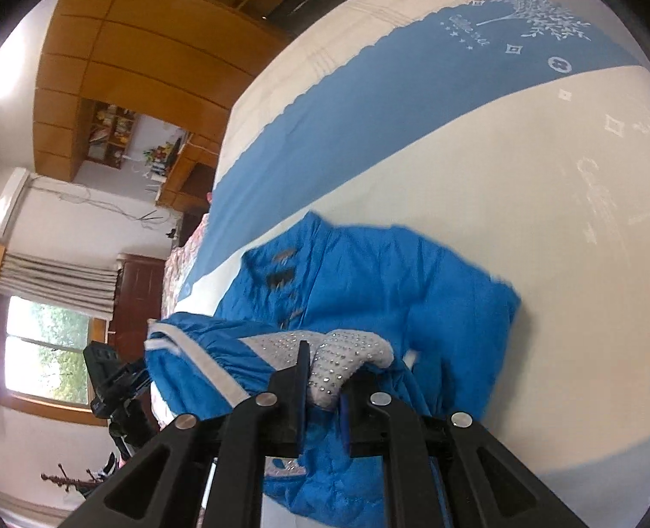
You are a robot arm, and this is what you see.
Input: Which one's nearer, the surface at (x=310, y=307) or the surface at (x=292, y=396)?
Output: the surface at (x=292, y=396)
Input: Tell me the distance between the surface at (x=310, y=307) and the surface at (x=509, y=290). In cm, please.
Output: 18.9 cm
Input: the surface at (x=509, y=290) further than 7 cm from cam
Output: yes
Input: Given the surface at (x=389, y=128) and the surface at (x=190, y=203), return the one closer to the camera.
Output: the surface at (x=389, y=128)
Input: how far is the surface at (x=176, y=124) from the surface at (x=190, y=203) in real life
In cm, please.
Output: 103.0 cm
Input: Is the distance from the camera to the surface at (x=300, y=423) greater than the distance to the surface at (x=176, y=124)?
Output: no
